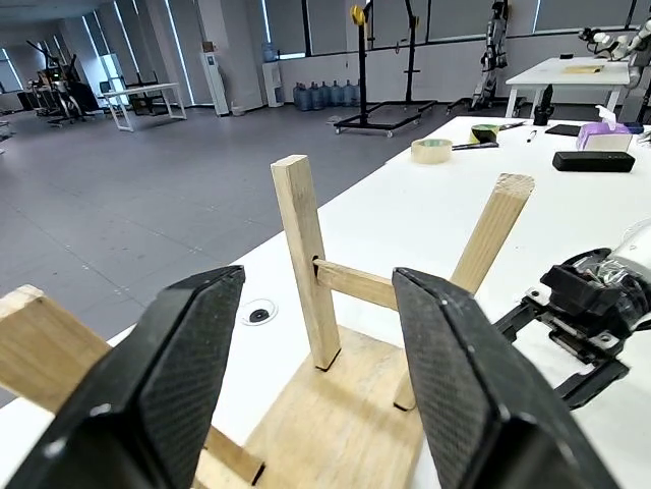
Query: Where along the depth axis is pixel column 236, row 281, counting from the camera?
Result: 95 mm
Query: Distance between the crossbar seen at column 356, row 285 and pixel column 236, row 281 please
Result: 170 mm
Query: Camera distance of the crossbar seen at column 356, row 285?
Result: 256 mm
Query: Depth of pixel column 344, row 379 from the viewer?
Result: 317 mm
